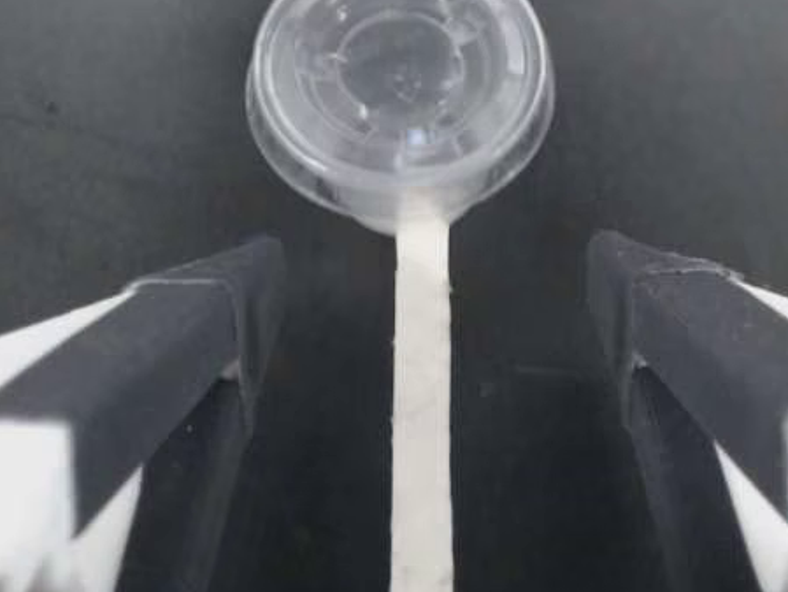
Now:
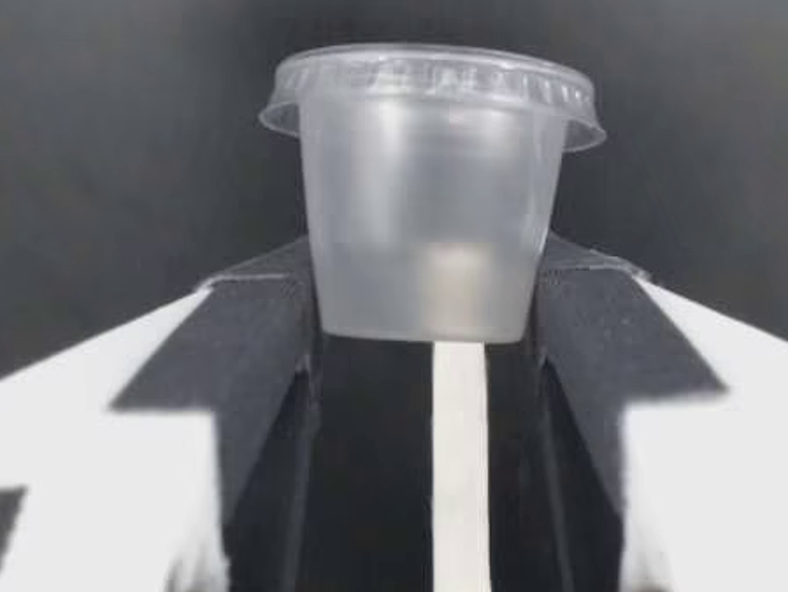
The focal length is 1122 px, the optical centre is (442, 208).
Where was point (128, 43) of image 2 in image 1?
out of view
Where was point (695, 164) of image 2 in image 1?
[660, 94]
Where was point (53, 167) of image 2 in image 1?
[16, 92]
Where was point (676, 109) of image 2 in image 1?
[642, 42]
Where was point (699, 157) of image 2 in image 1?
[664, 87]
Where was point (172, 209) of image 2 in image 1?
[135, 134]
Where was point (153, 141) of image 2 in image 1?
[118, 68]
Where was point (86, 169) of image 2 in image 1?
[50, 94]
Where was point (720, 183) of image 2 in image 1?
[685, 113]
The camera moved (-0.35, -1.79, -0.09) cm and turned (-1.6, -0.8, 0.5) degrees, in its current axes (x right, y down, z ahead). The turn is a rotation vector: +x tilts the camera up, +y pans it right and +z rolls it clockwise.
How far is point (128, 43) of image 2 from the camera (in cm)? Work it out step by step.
Same point in image 1: out of view, so can't triangulate
Estimated depth ~ 20.6 cm
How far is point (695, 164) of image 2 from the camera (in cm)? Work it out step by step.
Same point in image 1: (660, 94)
Lens distortion: small
Without the rotation = (660, 94) rotated by (1.6, 0.8, -0.5) degrees = (676, 60)
Parallax in y = 60 - 164 = -104 px
Pixels from centre = 60 - 208 = -148 px
Depth = (focal length * move down - pixels from centre * move ahead) / parallax = (1122 * (-1.79) - (-148) * (-0.09)) / (-104) = (-2008.38 - 13.32) / (-104) = -2021.7 / (-104) = 19.4 cm
